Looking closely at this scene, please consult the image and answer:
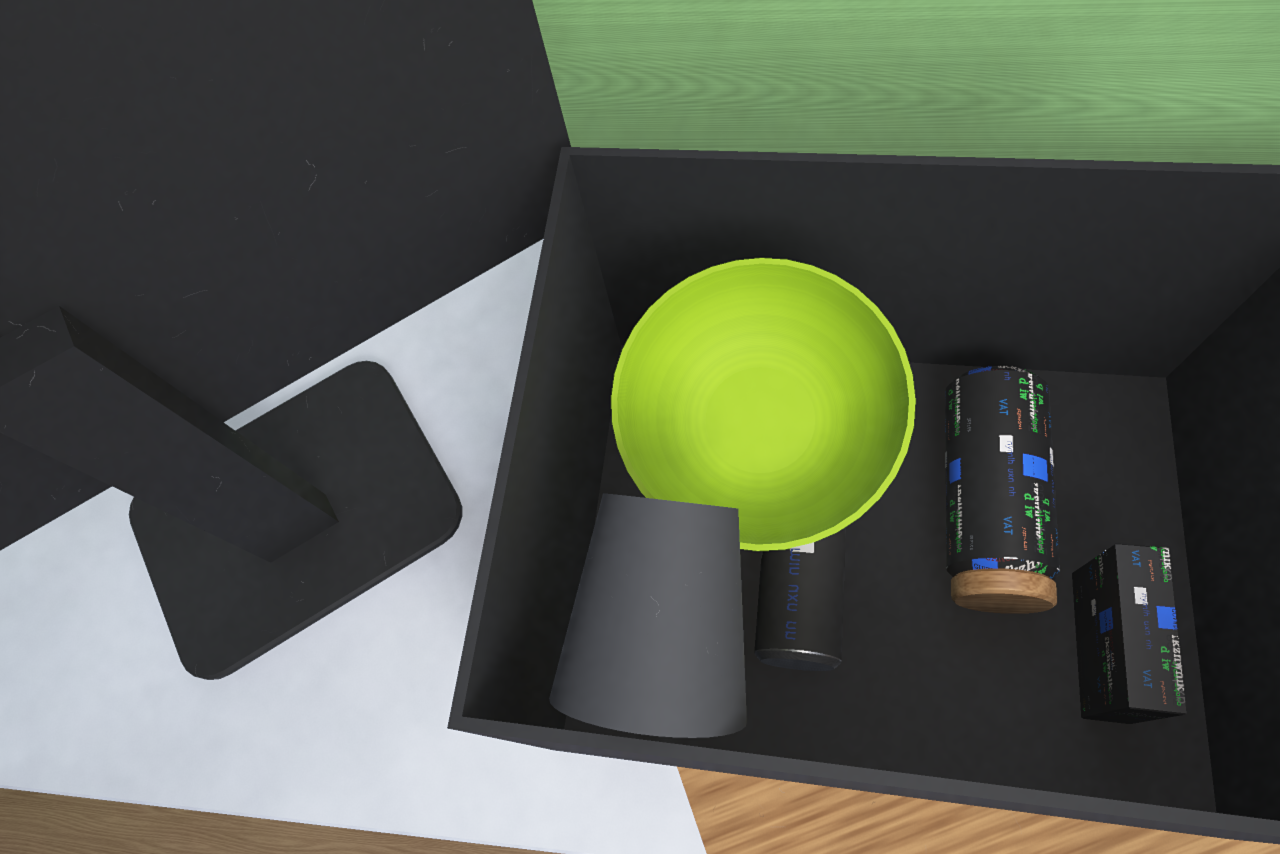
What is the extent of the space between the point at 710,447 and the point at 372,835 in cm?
107.6

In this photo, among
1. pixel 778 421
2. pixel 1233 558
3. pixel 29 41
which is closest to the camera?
pixel 29 41

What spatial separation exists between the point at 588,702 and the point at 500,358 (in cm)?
37.6

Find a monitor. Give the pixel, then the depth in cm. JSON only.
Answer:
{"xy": [247, 271], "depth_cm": 43.1}

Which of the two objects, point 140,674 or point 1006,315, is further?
point 140,674

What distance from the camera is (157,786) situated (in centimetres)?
57.5

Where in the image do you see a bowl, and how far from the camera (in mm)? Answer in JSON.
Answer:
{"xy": [765, 400], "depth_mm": 473}

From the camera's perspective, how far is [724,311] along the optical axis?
468 millimetres

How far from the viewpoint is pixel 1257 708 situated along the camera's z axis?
467mm

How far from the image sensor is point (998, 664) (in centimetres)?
54.4

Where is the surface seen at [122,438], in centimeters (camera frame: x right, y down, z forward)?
(-26.3, 0.6, 43.7)

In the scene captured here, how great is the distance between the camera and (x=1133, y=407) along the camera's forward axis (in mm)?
599

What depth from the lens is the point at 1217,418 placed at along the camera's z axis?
0.531m

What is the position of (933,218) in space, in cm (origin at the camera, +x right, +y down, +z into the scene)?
(16.2, -11.5, 47.5)

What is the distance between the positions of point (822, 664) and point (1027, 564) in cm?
13.4

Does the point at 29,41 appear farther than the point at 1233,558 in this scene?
No

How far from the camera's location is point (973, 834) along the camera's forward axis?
0.512m

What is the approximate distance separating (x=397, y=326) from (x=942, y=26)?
0.546 metres

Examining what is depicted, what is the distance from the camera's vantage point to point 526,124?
1.489 feet
